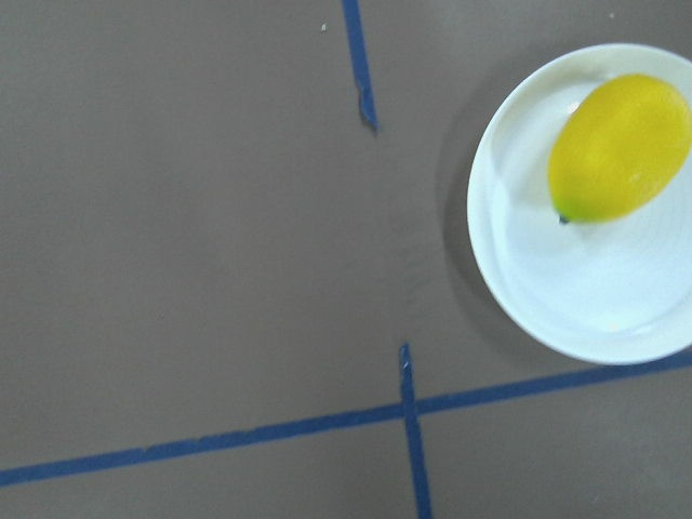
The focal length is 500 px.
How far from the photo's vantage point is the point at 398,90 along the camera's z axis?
31.8 centimetres

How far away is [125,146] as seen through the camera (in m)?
0.313

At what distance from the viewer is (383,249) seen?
319 millimetres

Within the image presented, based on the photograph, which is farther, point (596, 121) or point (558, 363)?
point (558, 363)

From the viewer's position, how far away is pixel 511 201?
1.041ft

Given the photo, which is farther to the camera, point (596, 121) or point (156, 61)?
point (156, 61)

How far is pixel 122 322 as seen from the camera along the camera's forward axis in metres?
0.313

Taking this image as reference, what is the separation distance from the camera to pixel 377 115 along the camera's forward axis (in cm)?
31.8

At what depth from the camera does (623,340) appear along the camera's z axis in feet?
1.031

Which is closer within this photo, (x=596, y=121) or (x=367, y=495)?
(x=596, y=121)

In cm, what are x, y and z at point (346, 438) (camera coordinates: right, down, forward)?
(0.0, 11.1, 31.8)

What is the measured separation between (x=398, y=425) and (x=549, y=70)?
0.238 meters

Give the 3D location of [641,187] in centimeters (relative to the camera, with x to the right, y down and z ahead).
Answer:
(15.9, -4.0, 27.0)

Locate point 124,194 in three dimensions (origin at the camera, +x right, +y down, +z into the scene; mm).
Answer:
(-138, -43, 313)

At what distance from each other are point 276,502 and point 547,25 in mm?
349

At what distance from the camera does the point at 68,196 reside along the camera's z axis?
312 millimetres

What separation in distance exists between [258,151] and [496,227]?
6.17 inches

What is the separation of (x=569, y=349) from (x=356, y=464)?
0.150 meters

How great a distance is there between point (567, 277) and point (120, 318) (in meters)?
0.281

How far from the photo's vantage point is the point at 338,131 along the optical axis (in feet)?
1.040

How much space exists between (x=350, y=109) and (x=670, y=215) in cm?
21.5
